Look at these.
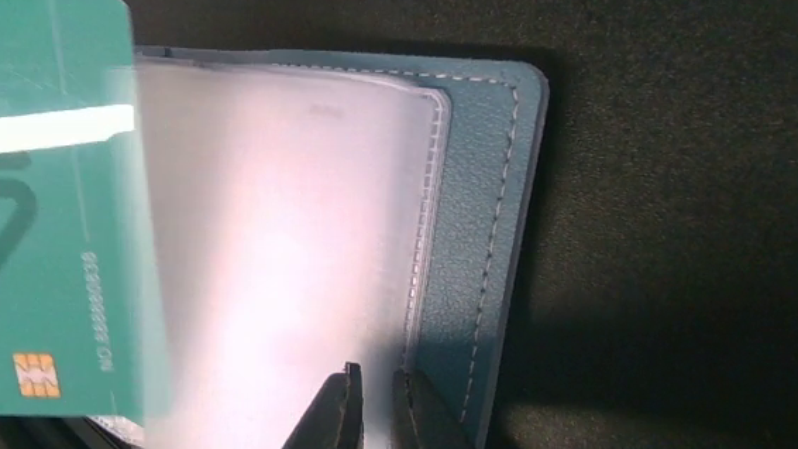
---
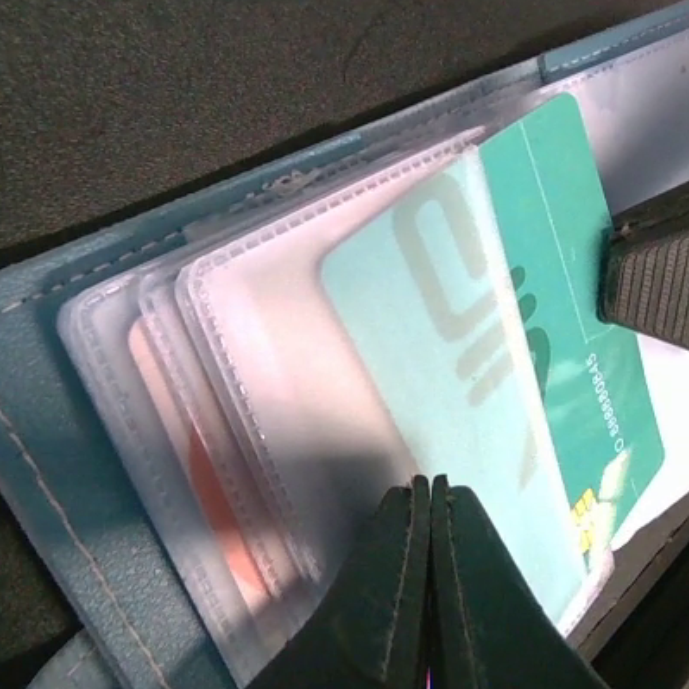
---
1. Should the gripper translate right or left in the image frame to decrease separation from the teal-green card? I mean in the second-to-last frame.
left
